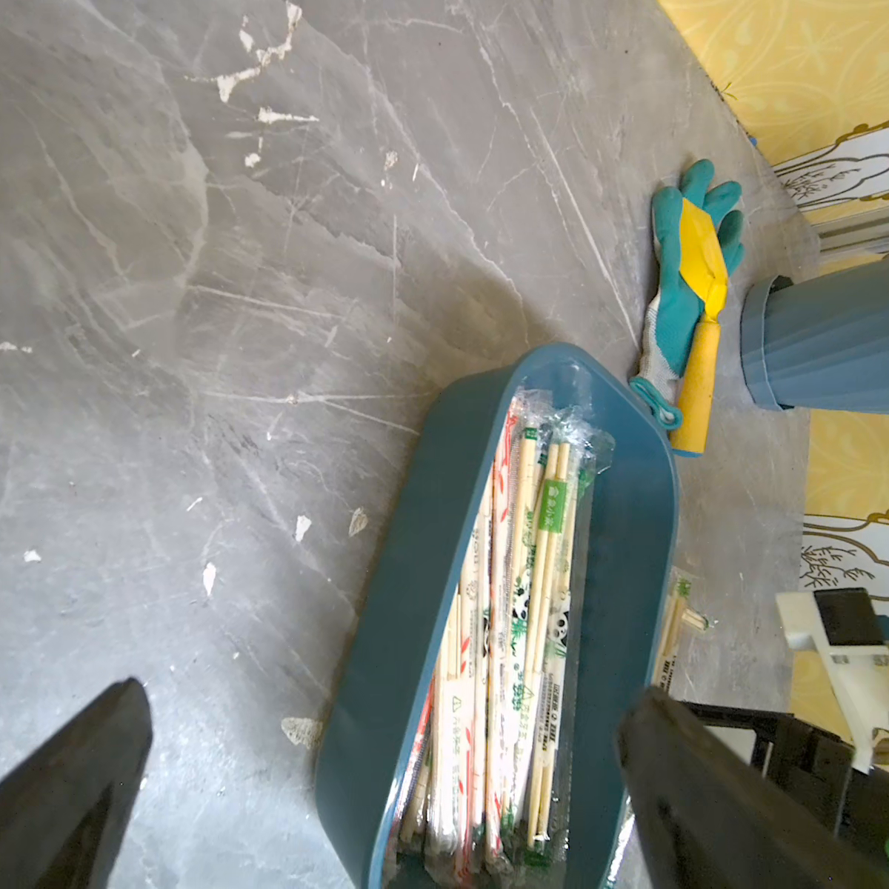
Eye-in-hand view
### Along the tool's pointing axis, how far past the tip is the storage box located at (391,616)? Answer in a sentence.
That'd be 92 mm.

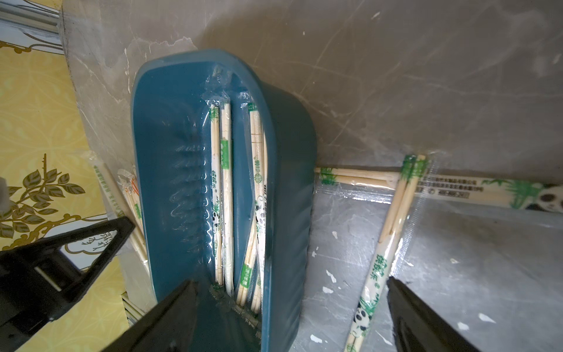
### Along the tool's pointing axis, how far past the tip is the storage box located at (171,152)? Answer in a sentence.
That'd be 117 mm.

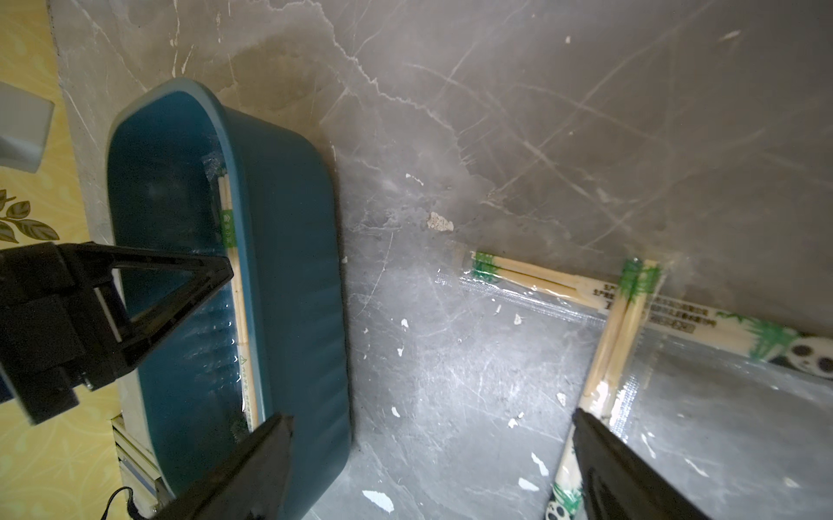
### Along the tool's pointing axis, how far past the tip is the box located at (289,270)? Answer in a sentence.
That'd be 64 mm.

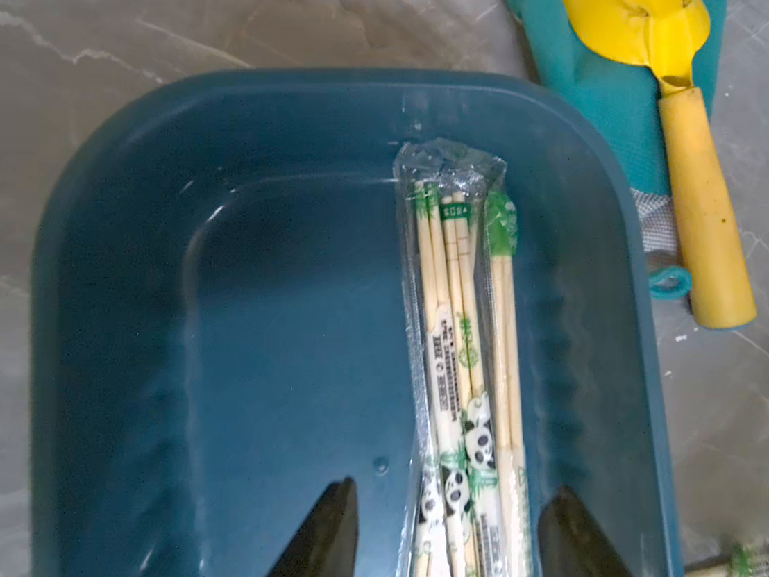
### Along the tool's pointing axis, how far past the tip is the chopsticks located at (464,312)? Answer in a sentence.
That'd be 93 mm.

